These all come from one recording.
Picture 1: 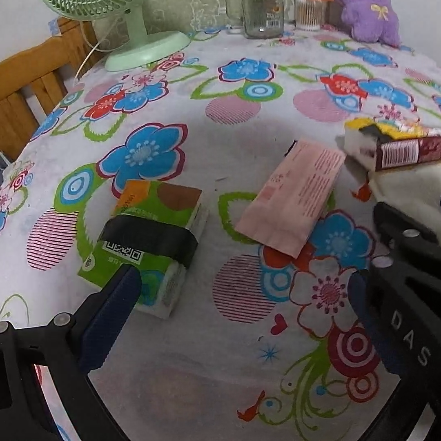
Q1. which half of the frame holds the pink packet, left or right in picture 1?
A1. Right

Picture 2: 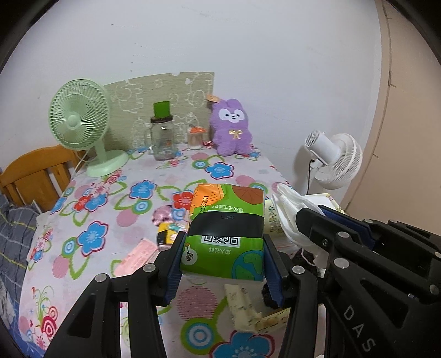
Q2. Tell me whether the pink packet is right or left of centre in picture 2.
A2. Left

